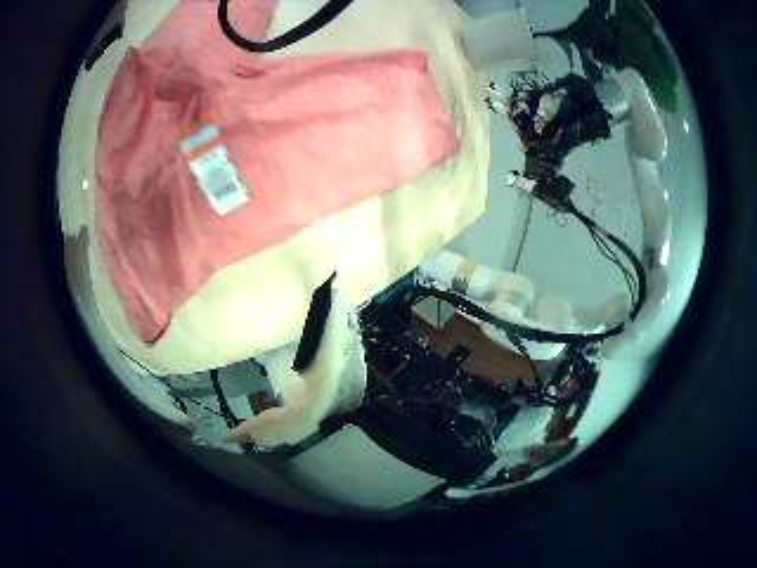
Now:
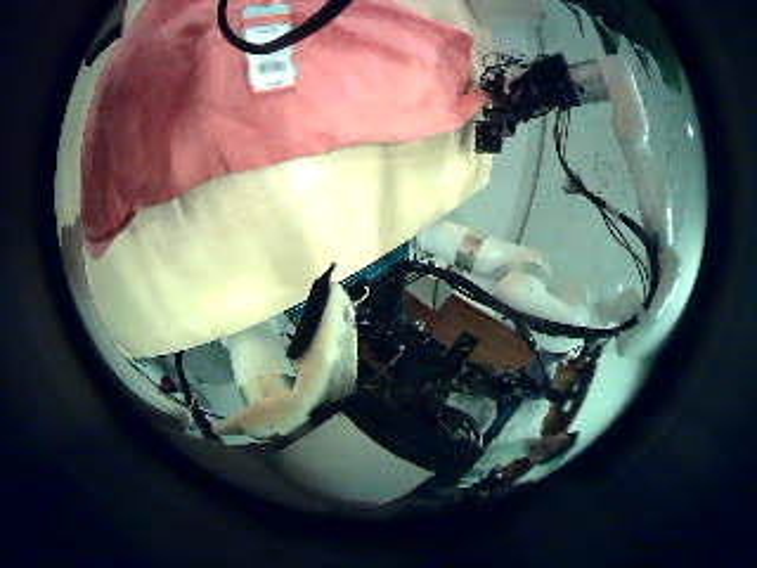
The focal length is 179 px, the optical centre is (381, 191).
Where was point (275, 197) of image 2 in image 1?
[313, 247]
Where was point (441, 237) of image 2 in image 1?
[440, 266]
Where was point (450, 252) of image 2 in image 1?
[448, 278]
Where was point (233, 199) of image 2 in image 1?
[281, 251]
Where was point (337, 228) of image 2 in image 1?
[356, 265]
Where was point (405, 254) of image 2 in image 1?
[410, 280]
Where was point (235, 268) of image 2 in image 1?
[279, 300]
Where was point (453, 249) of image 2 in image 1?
[450, 276]
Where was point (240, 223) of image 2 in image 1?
[286, 268]
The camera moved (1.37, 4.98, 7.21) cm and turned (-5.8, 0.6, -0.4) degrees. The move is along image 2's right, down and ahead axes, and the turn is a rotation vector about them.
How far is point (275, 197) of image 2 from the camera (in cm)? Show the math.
Same point in image 1: (313, 247)
Lens distortion: too large to triangulate
Depth ≈ 17.8 cm
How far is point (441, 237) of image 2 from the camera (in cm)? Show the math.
Same point in image 1: (440, 266)
Lens distortion: small
Corrected for the turn = (440, 266) rotated by (5.8, -0.6, 0.4) degrees = (435, 246)
Shift in y = 246 - 237 = 9 px, too small to triangulate
Depth ≈ 40.3 cm
